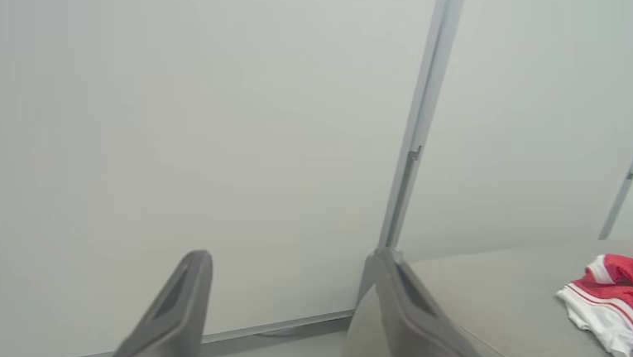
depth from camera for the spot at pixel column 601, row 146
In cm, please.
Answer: 125.5 centimeters.
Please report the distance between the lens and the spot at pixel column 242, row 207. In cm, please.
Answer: 73.1 centimeters.
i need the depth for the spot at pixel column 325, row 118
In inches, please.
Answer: 29.9 inches.
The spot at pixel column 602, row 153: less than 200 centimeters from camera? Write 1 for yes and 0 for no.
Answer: 1
